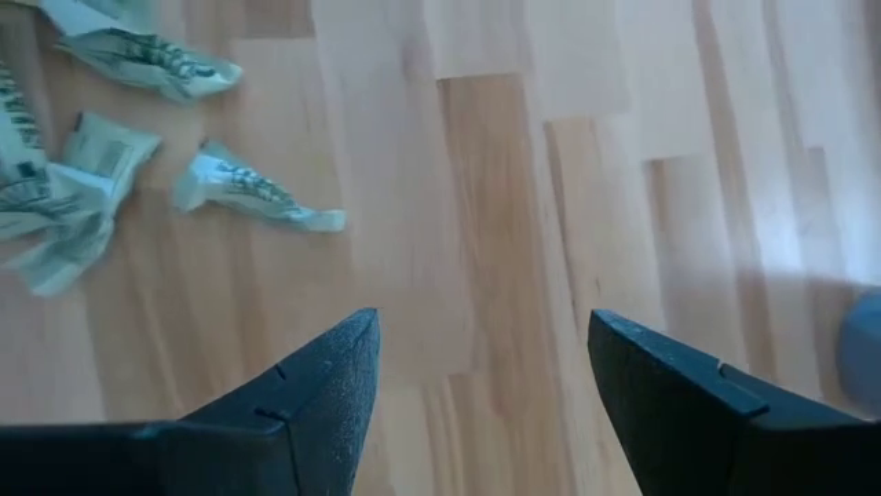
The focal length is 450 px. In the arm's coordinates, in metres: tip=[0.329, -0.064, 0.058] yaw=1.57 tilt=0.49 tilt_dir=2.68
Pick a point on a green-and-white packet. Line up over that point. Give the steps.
Green-and-white packet: pixel (218, 179)
Spot straight below the gripper: (430, 309)
Gap right in the image ~ -0.074 m
Gap up in the image ~ 0.044 m
Image right, in the arm's axes = (cos(yaw), sin(yaw)) = (cos(1.57), sin(1.57)) = (0.001, 1.000)
Image up, in the arm's axes = (-sin(yaw), cos(yaw)) = (-1.000, 0.001)
Move = gap right * image right + gap up * image up = -0.074 * (0.001, 1.000) + 0.044 * (-1.000, 0.001) = (-0.044, -0.074) m
Goal = tip + move = (0.329, -0.064) + (-0.044, -0.074) = (0.285, -0.138) m
Length of the move = sqrt((-0.044)**2 + (-0.074)**2) = 0.086 m
Lined up before moving (within 0.02 m)? 0.086 >= 0.02, so no
